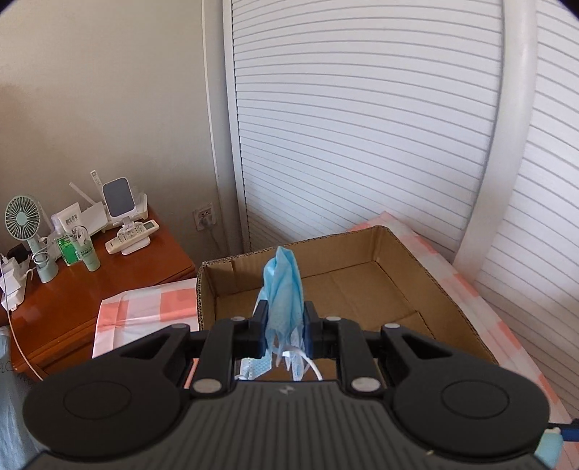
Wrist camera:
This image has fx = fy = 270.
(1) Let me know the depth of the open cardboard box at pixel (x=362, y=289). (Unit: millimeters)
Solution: Approx. 353 millimeters.
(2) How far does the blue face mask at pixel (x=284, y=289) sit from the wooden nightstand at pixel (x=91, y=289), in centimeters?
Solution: Approx. 50.9 centimeters.
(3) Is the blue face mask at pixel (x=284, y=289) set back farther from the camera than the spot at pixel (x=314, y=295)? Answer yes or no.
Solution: No.
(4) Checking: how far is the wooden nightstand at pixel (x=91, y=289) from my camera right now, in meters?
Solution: Approx. 0.442 meters.
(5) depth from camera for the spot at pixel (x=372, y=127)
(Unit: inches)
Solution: Approx. 18.5 inches.
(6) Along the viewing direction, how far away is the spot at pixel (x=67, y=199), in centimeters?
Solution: Approx. 58.8 centimeters.
